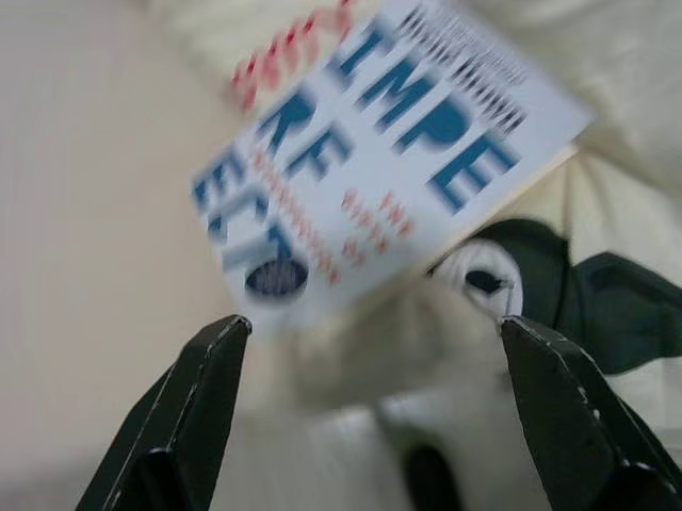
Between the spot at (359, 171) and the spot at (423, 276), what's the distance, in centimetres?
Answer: ~6.6 cm
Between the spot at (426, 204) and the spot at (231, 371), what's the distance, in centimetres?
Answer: ~15.4 cm
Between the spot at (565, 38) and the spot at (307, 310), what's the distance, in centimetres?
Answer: ~18.8 cm
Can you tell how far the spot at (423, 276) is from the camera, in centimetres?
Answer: ~23.5 cm
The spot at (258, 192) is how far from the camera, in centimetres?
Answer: ~23.9 cm
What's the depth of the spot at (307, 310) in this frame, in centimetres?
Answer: ~22.5 cm
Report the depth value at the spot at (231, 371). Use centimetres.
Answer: ~9.8 cm
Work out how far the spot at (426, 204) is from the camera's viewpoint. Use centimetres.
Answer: ~22.6 cm
